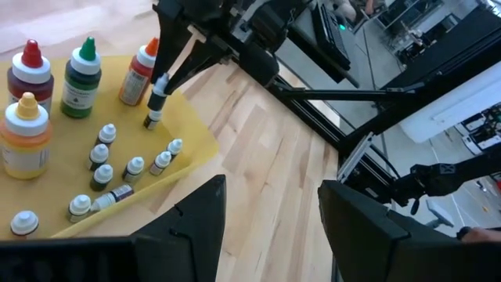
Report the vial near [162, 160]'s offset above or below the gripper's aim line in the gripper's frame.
Down 3.1 inches

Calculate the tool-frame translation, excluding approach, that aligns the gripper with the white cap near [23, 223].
Left 8.4 inches; down 3.4 inches

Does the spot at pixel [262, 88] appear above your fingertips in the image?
Yes

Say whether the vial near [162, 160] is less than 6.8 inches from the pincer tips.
No

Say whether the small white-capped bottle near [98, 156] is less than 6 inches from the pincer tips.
No

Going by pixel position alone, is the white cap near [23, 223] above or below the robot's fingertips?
Below

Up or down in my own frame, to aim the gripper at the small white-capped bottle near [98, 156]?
Down

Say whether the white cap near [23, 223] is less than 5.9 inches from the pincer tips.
No

